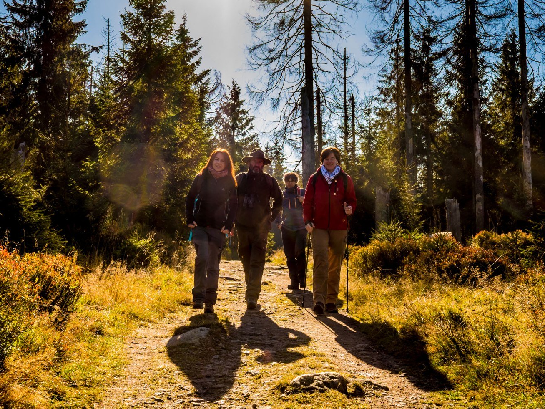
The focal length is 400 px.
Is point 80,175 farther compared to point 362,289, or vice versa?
point 80,175

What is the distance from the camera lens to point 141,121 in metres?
13.4

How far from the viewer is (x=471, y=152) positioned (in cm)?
2708

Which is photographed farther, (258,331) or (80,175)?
(80,175)

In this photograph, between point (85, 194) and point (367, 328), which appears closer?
point (367, 328)

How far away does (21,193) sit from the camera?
20.5 feet

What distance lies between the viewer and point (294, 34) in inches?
545

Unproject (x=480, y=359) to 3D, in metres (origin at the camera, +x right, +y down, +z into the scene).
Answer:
(1.85, 1.37, 3.68)

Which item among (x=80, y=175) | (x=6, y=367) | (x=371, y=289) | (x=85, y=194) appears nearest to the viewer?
(x=6, y=367)

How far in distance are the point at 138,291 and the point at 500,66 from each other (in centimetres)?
2214

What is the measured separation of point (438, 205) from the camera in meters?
28.1

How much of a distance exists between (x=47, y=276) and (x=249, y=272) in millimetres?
3213

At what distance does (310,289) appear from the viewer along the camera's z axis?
8.90 meters

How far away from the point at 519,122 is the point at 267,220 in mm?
22887

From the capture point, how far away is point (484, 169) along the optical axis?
2738cm

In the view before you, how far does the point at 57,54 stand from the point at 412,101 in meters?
19.6

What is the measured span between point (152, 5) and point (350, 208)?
37.2 ft

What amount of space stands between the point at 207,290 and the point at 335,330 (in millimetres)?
1928

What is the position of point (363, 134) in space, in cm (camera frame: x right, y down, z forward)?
(639, -493, 2879)

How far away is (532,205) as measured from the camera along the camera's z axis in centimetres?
1691

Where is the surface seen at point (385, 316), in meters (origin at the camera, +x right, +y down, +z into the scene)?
(1.56, 1.56, 5.67)

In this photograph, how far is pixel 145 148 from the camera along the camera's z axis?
13008 mm

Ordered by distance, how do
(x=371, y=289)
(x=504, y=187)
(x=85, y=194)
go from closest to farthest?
(x=371, y=289)
(x=85, y=194)
(x=504, y=187)
